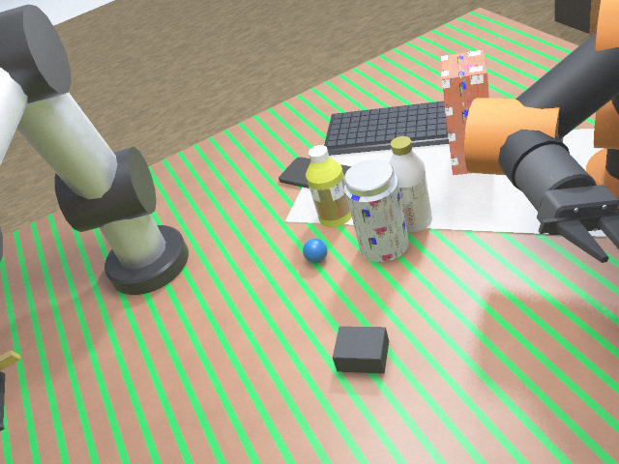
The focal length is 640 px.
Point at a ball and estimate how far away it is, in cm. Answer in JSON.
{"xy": [314, 250], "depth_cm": 99.7}
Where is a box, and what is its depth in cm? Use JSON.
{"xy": [361, 349], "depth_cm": 83.7}
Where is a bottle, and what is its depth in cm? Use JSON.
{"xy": [327, 188], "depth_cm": 102.0}
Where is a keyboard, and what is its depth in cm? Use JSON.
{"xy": [386, 128], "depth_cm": 123.1}
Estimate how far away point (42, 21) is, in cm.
77.1
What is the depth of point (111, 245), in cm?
104.0
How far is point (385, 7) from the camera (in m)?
3.648
